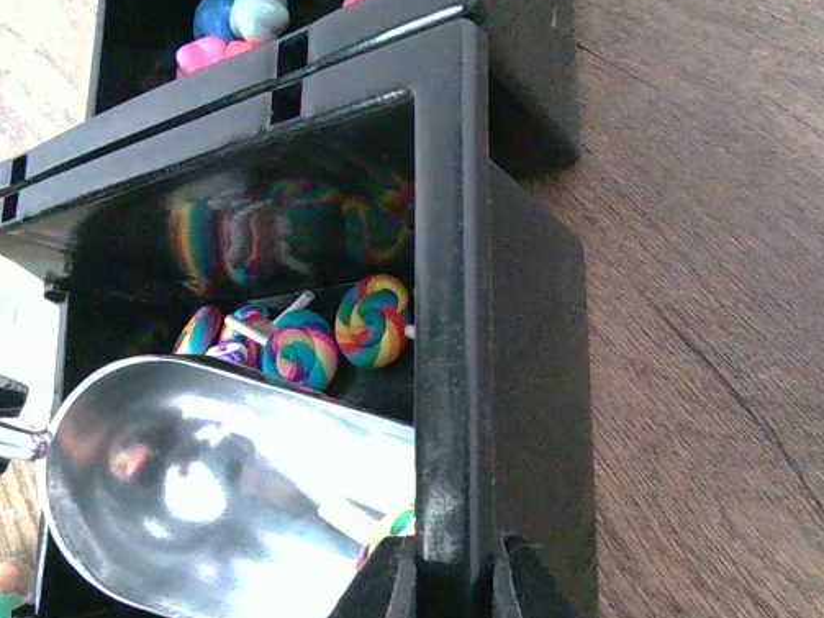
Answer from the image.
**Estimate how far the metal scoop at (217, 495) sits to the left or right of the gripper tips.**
Maybe 0.054 meters to the left.

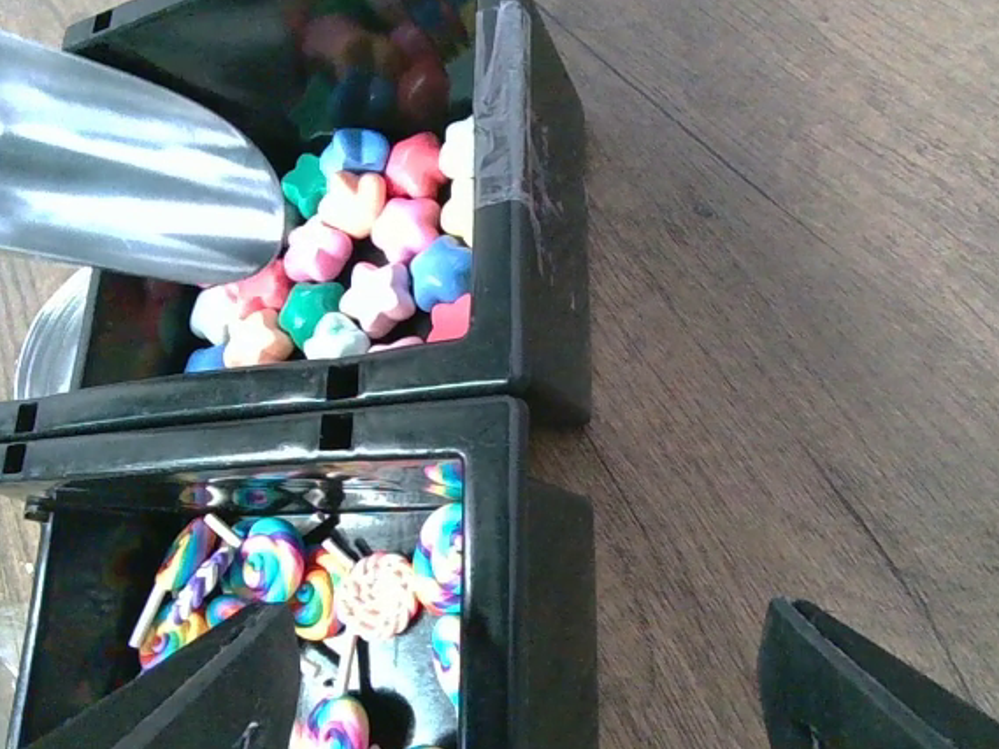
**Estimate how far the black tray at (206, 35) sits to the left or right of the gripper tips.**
Maybe 0.088 meters to the left.

